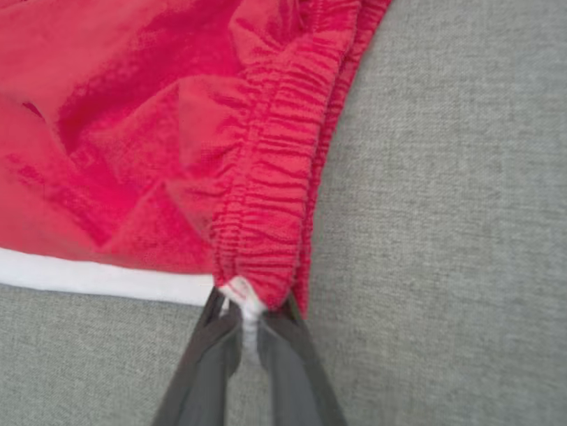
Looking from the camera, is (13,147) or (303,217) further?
(13,147)

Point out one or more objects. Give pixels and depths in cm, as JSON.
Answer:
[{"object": "gathered waistband", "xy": [274, 192], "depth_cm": 10.4}]

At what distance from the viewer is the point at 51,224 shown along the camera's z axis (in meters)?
0.139

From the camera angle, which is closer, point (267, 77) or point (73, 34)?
point (267, 77)

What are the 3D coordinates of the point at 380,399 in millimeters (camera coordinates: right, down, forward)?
(27, 53, 97)

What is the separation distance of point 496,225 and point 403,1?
9.4cm

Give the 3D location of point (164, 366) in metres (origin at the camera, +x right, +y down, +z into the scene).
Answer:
(-0.043, 0.055, 0.116)

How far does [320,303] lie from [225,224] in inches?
1.54

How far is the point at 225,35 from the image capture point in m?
0.136

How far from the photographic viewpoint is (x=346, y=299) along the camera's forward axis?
0.107 m

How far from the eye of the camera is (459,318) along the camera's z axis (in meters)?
0.098

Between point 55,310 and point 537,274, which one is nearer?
point 537,274

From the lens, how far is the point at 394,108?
124 mm

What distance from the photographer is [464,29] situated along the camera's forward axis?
129 millimetres

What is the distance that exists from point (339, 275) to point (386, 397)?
37 mm

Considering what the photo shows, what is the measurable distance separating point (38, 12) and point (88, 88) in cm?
6.0

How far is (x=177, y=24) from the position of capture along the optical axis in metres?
0.131

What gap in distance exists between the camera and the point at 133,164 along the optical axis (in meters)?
0.127
